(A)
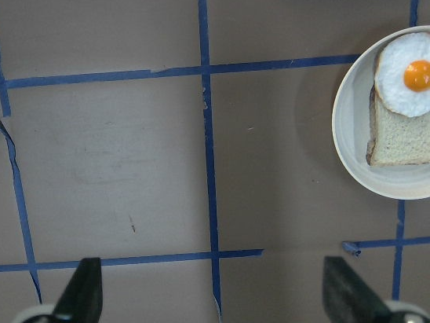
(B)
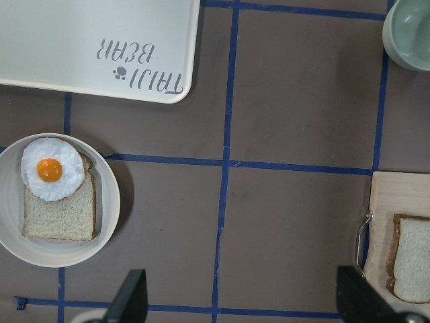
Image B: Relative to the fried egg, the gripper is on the right.
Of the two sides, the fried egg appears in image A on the right.
